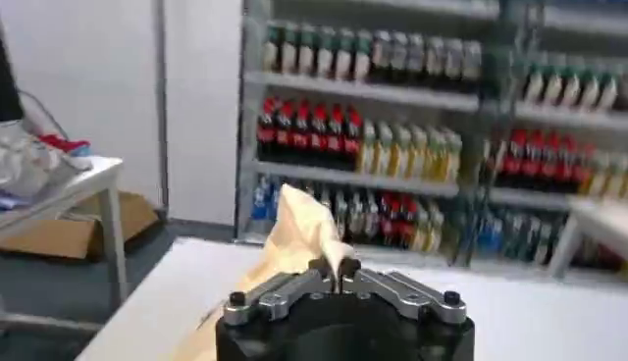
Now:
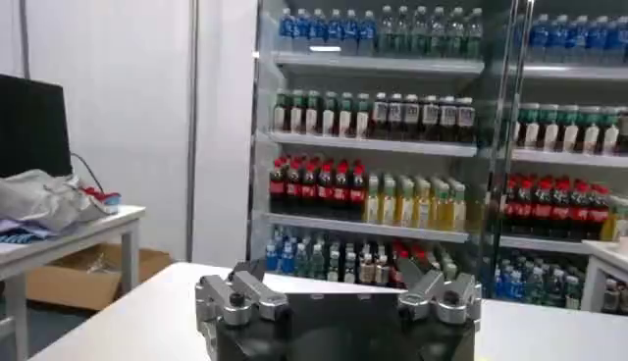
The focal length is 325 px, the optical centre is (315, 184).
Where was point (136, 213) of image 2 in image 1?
[114, 167]
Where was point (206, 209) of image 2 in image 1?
[182, 149]
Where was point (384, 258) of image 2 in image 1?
[374, 208]
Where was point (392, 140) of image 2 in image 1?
[393, 88]
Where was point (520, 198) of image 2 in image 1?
[513, 156]
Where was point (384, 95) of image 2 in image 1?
[386, 34]
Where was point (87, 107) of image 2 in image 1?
[23, 21]
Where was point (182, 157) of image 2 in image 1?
[150, 90]
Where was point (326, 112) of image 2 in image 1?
[322, 51]
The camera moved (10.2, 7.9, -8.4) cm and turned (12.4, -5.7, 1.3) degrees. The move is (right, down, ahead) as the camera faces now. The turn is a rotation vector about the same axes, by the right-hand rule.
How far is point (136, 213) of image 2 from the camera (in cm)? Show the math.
In image 1: (114, 167)
Lens distortion: small
Without the rotation = (114, 167) rotated by (-12.4, 5.7, -1.3) degrees = (154, 241)
Parallax in y = 241 − 213 = 28 px
Pixels from centre = 241 − 184 = 57 px
Depth = (focal length × move down − pixels from centre × move ahead) / parallax = (325 × 7.9 − 57 × (-8.4)) / 28 = (2567.5 − (-478.8)) / 28 = 3046.3 / 28 = 108.8 cm
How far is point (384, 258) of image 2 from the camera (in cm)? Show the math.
In image 1: (374, 208)
Lens distortion: small
Without the rotation = (374, 208) rotated by (-12.4, 5.7, -1.3) degrees = (413, 281)
Parallax in x = 413 − 384 = 29 px
Pixels from centre = 413 − 315 = 98 px
Depth = (focal length × move right − pixels from centre × move ahead) / parallax = (325 × 10.2 − 98 × (-8.4)) / 29 = (3315 − (-823.2)) / 29 = 4138.2 / 29 = 142.7 cm
